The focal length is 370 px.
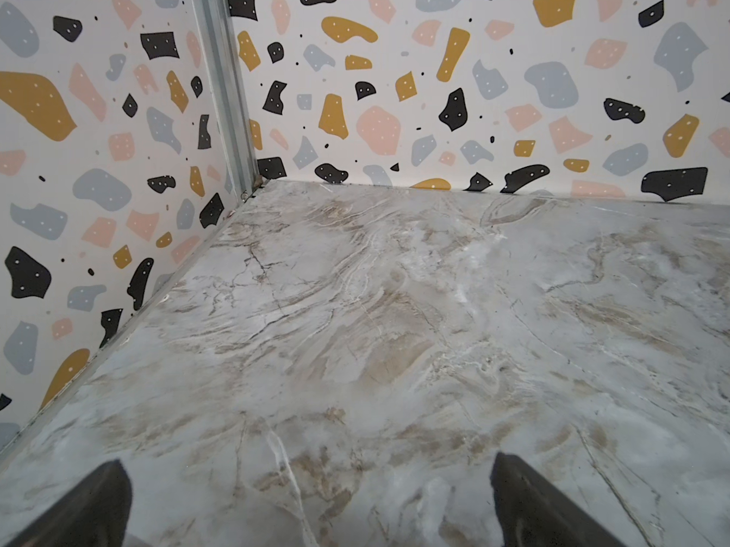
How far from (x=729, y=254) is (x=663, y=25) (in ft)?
0.683

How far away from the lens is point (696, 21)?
1.280 ft

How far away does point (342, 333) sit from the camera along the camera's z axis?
287 mm

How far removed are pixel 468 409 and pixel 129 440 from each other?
213 mm

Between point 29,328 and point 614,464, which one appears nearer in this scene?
point 614,464

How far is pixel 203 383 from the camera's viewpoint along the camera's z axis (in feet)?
0.814

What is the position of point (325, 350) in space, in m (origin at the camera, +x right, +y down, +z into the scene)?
(-0.031, 0.054, 0.273)

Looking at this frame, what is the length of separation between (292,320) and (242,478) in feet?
0.395

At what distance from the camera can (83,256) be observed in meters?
0.306

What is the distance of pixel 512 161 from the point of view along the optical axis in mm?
484

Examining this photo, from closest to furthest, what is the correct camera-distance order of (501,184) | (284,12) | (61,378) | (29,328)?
(29,328) < (61,378) < (284,12) < (501,184)

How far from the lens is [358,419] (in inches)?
9.08

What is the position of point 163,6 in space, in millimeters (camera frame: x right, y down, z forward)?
(-219, -270, 371)

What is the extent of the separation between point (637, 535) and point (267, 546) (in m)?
0.175

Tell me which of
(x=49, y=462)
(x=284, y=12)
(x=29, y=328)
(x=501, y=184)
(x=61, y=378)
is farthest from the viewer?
(x=501, y=184)

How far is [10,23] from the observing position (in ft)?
0.773

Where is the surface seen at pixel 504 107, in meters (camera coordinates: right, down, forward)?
(0.156, -0.179, 0.452)

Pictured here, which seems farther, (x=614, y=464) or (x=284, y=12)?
(x=284, y=12)

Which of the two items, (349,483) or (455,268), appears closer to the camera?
(349,483)

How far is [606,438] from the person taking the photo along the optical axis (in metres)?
0.228

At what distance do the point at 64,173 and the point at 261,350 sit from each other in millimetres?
225

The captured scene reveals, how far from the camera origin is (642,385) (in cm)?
25.7

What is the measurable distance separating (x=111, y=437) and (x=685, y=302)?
16.55 inches
